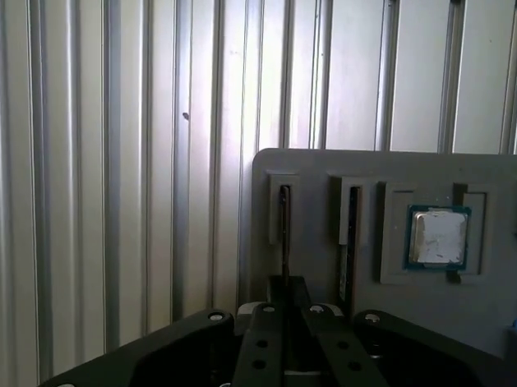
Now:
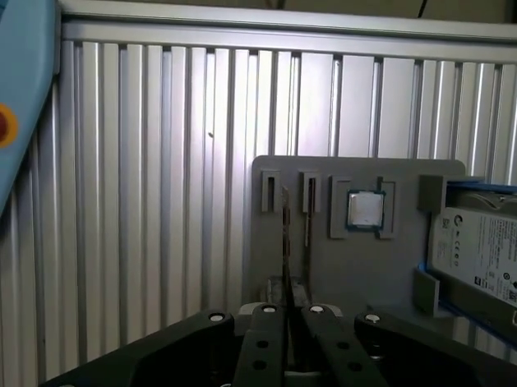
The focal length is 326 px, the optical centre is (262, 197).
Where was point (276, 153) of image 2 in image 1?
[292, 142]
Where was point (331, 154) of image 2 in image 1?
[380, 146]
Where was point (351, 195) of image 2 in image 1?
[416, 215]
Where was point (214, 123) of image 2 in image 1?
[191, 98]
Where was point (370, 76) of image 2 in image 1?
[443, 26]
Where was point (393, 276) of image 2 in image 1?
[475, 341]
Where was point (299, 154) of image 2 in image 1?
[328, 144]
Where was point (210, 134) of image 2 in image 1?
[186, 114]
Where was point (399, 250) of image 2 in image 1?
[486, 300]
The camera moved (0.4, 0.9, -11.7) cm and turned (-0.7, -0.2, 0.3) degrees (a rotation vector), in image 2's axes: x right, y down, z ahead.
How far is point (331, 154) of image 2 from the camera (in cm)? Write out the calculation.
Same point in image 1: (380, 146)
Lens distortion: small
With the camera's turn undone = (380, 146) rotated by (0.7, 0.2, -0.3) degrees = (381, 141)
Parallax in x = 381 - 331 = 50 px
Pixels from centre = 381 - 262 = 119 px
Depth = (focal length × move right - pixels from centre × move ahead) / parallax = (326 × 0.4 - 119 × (-11.7)) / 50 = (130.4 - (-1392.3)) / 50 = 1522.7 / 50 = 30.5 cm
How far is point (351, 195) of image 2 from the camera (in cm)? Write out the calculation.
Same point in image 1: (416, 215)
Lens distortion: small
With the camera's turn undone = (416, 215) rotated by (0.7, 0.2, -0.3) degrees = (417, 210)
Parallax in x = 417 - 351 = 66 px
Pixels from centre = 417 - 262 = 155 px
Depth = (focal length × move right - pixels from centre × move ahead) / parallax = (326 × 0.4 - 155 × (-11.7)) / 66 = (130.4 - (-1813.5)) / 66 = 1943.9 / 66 = 29.5 cm
